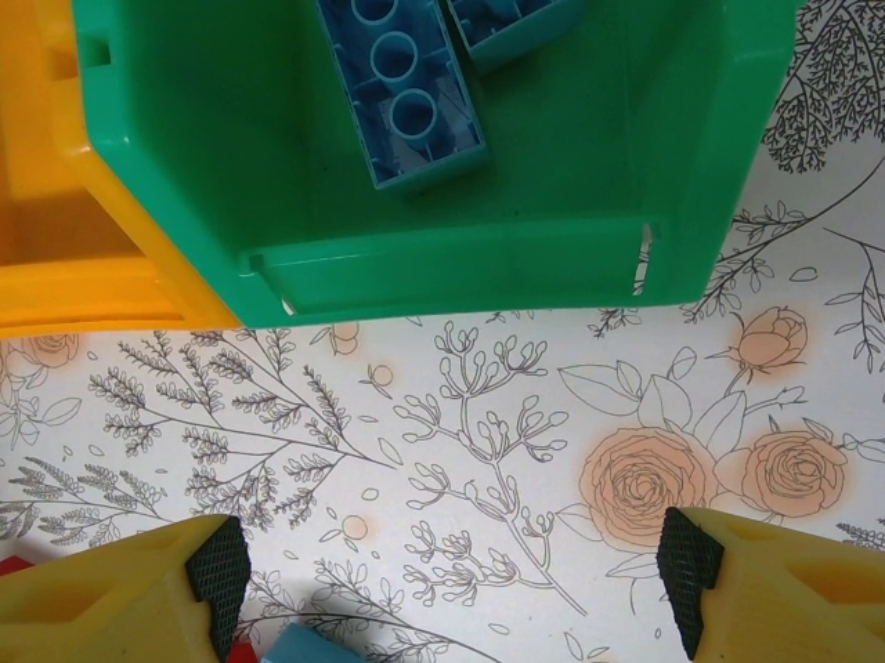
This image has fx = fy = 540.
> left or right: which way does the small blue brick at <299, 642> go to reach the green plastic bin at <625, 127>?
right
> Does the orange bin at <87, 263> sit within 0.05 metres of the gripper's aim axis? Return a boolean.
false
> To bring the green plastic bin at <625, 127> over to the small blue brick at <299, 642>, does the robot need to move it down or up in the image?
down
